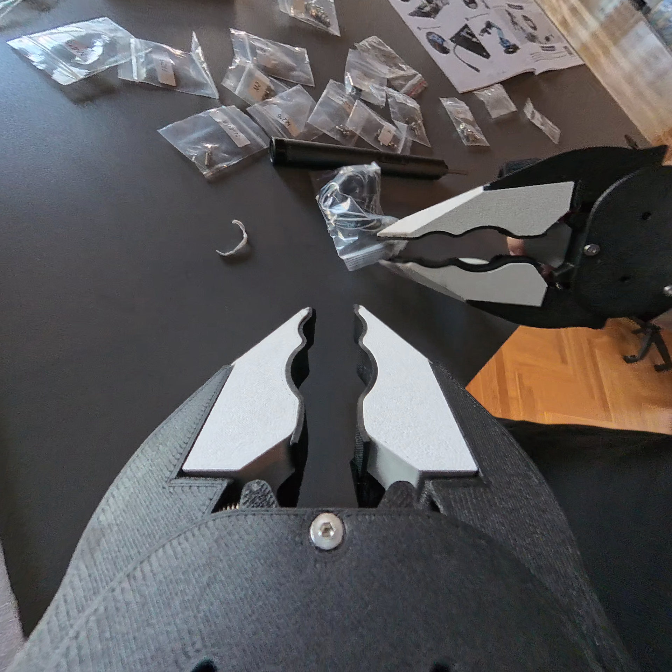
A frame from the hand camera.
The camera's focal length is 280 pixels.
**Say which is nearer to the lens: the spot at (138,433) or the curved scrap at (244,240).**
The spot at (138,433).

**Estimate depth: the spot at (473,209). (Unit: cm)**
Around 16 cm.

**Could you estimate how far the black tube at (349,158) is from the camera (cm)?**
Around 21 cm.

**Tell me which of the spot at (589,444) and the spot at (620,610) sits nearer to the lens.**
The spot at (620,610).

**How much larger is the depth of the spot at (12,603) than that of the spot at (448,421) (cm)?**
Around 3 cm.

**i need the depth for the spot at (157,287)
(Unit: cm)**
Around 15 cm.

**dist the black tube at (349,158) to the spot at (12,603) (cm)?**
Around 29 cm.

